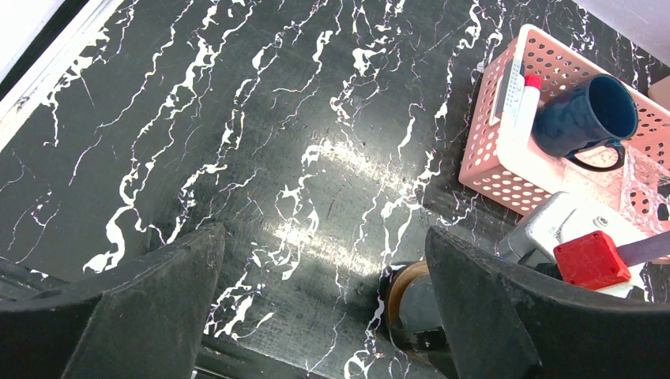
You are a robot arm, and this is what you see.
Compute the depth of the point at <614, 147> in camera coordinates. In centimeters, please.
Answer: Estimated at 42 cm.
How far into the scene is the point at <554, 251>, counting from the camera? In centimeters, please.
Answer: About 13 cm.
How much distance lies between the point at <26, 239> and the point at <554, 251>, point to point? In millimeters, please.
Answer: It comes to 375 mm.
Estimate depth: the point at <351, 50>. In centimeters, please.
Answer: Maybe 43 cm.
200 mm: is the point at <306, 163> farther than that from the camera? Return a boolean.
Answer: true
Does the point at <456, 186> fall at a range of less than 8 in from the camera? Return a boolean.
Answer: false
